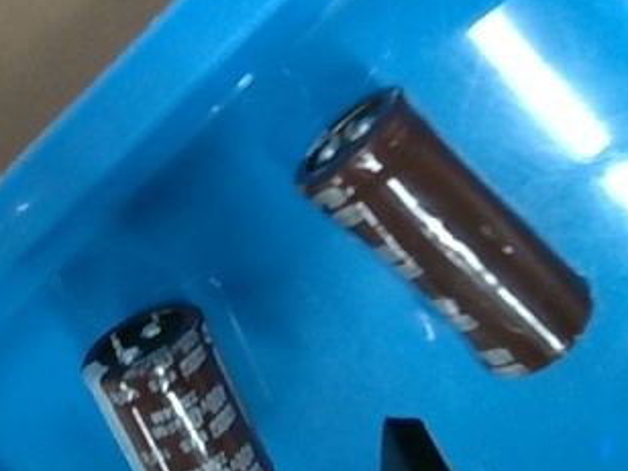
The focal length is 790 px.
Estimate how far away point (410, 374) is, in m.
0.19
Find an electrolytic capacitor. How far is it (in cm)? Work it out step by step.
Pixel: (380, 172)
Edge pixels: (408, 279), (493, 194)
Apparent size = sqrt((493 - 408)^2 + (279 - 194)^2) = 120 px
True size ≈ 2.4 cm
Distance from the camera = focal length * true size / apparent size = 790 * 2.4 / 120 = 15.8 cm
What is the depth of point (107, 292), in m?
0.19
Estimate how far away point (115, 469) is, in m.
0.21
